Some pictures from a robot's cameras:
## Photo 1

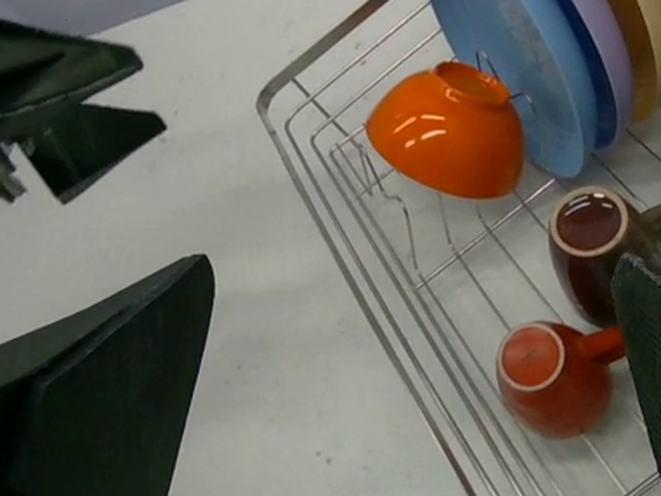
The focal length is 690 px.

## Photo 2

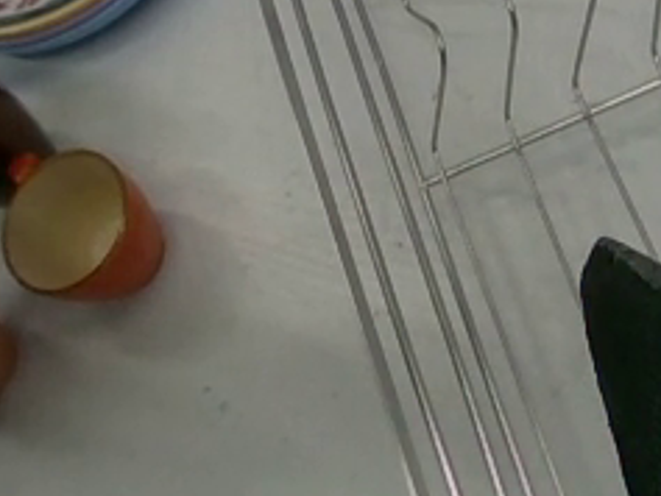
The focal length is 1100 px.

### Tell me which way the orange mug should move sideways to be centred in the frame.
right

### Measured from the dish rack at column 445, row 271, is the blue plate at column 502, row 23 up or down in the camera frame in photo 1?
up

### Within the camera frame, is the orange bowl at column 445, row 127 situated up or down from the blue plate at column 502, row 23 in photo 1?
down

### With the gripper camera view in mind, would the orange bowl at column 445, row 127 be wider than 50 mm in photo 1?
yes

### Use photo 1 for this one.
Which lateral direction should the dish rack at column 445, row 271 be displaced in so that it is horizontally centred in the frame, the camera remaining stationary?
left

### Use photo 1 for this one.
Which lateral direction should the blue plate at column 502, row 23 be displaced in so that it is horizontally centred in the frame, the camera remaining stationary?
left

